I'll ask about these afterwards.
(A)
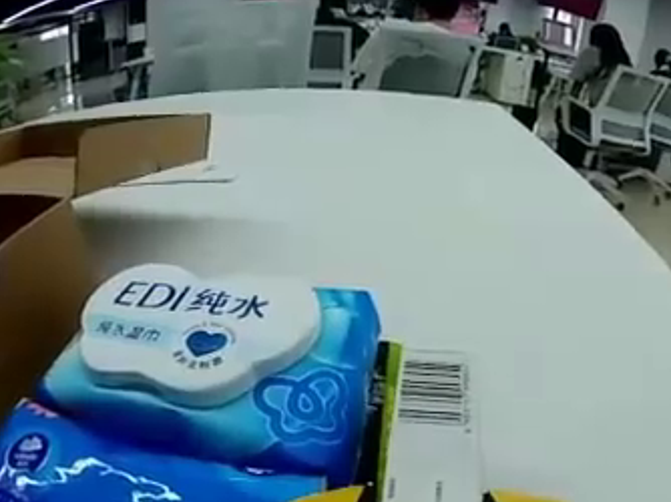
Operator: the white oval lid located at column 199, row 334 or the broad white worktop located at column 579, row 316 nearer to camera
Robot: the white oval lid
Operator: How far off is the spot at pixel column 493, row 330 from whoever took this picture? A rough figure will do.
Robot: 25 cm
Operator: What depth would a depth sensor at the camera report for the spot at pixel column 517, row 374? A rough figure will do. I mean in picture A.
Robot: 22 cm
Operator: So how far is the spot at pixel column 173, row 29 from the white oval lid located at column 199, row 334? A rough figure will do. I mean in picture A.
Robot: 119 cm
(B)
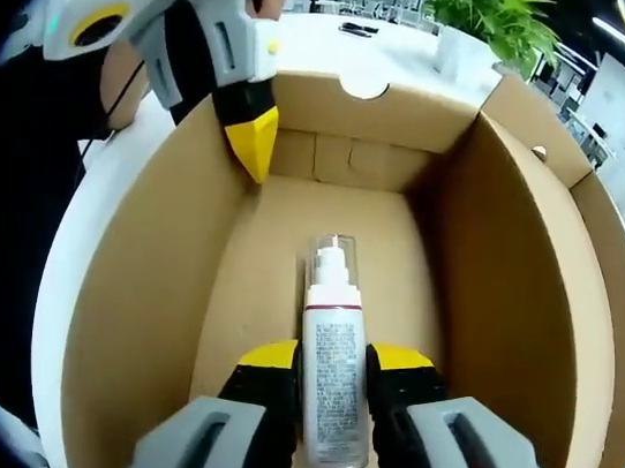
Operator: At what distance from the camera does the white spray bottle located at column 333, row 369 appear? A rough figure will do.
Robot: 9 cm
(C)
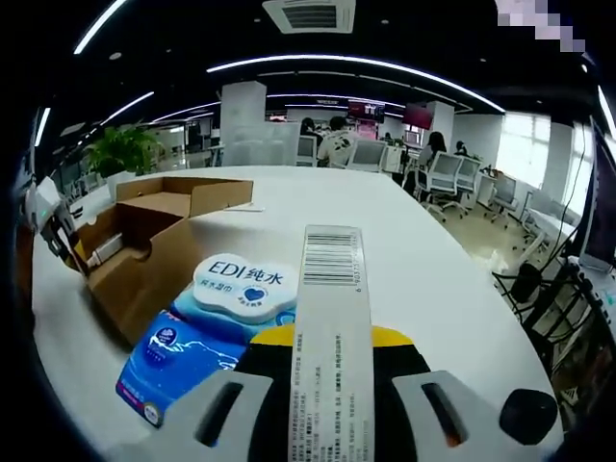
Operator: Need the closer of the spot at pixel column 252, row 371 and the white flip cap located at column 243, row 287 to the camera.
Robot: the spot at pixel column 252, row 371
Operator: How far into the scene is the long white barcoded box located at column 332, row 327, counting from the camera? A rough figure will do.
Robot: 7 cm
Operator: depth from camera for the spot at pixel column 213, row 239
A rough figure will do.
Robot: 34 cm
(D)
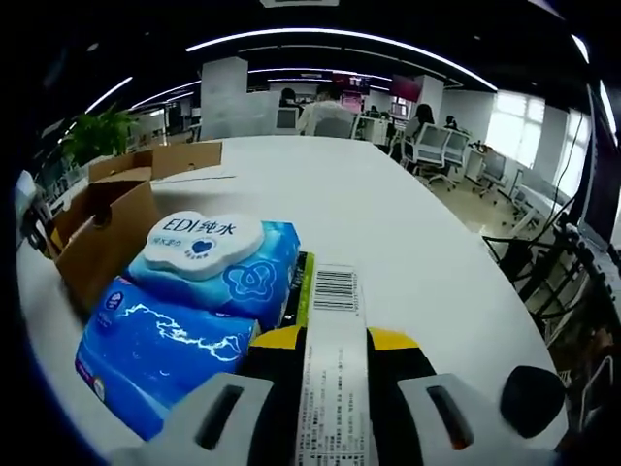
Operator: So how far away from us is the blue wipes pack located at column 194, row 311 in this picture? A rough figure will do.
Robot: 10 cm
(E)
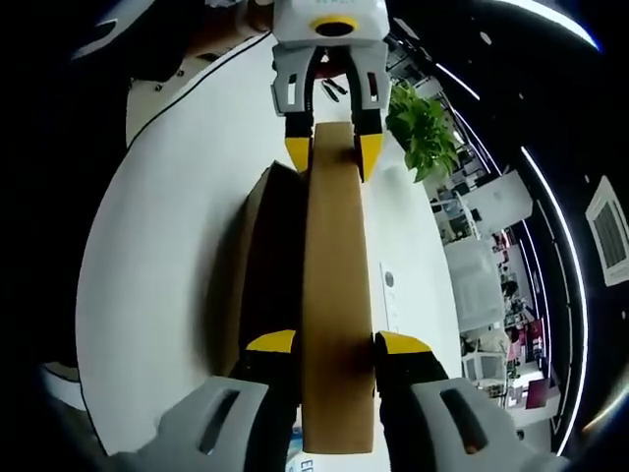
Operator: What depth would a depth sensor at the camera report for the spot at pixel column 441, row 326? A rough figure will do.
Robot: 64 cm
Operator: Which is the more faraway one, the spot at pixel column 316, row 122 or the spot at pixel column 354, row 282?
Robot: the spot at pixel column 316, row 122
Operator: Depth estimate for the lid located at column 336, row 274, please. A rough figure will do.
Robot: 12 cm
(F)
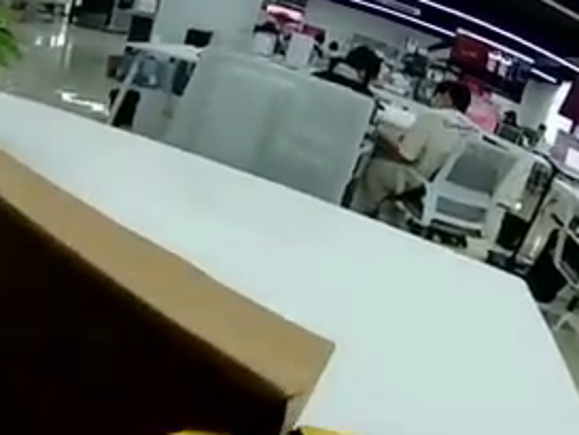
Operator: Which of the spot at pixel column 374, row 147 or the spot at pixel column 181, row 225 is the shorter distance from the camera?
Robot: the spot at pixel column 181, row 225
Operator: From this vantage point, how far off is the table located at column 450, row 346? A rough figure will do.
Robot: 60 cm
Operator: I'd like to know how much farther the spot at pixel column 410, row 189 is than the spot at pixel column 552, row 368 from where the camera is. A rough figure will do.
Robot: 198 cm
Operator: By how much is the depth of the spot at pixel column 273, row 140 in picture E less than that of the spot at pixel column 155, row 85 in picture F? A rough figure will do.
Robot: 322 cm
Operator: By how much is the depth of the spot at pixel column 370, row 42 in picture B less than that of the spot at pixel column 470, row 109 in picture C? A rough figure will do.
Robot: 307 cm
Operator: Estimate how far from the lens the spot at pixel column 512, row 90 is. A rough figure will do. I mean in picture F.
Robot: 296 cm
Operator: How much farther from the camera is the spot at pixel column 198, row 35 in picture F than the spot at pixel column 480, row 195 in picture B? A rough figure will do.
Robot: 502 cm
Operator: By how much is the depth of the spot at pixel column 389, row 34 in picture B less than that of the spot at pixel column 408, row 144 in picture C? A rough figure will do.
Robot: 224 cm
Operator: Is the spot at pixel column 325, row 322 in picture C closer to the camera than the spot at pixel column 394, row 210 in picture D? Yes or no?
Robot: yes
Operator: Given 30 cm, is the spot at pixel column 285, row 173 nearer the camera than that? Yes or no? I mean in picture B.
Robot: yes
